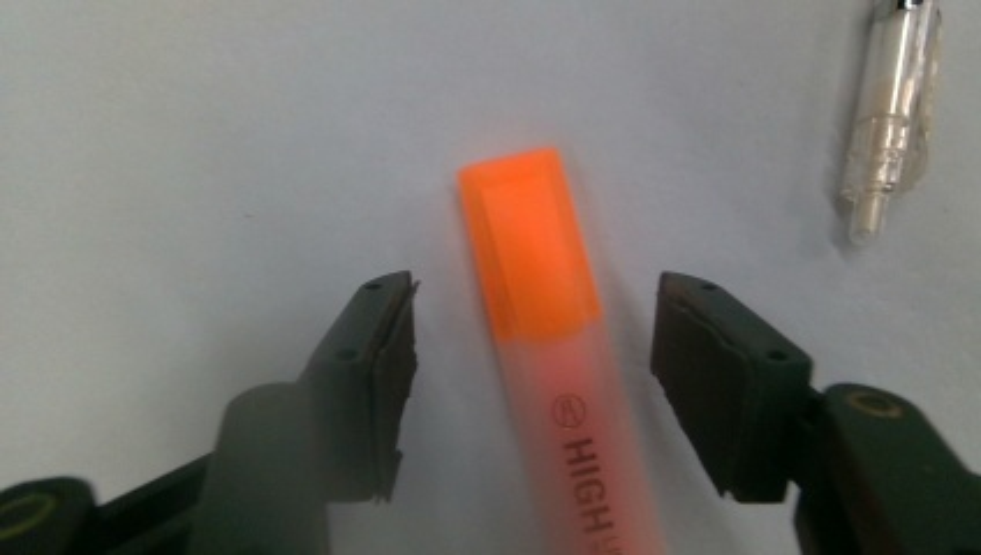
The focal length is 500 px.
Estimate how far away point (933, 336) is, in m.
0.121
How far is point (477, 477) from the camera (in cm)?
12.1
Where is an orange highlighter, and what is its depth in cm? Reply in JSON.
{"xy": [563, 387], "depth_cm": 10.6}
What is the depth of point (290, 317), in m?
0.125
